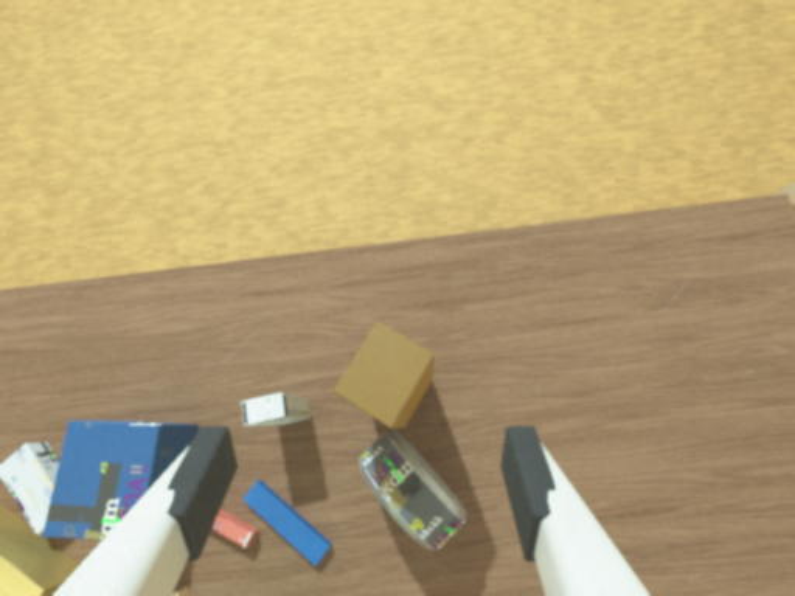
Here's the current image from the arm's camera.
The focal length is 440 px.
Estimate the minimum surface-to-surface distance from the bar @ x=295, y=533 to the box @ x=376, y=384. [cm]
11

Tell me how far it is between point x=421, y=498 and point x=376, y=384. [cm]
10

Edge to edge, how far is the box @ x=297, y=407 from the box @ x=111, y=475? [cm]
7

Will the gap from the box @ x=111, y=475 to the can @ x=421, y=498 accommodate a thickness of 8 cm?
yes

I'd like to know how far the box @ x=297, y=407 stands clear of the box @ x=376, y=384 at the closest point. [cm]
5

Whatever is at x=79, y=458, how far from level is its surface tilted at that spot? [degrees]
0

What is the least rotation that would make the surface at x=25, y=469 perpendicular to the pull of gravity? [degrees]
0

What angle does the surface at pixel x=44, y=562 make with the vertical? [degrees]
0

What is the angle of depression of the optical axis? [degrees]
73

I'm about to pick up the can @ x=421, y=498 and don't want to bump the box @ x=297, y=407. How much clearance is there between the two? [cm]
6

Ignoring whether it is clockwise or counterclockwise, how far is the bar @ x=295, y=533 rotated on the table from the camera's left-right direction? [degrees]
37

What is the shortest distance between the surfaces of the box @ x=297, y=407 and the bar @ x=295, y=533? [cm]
5

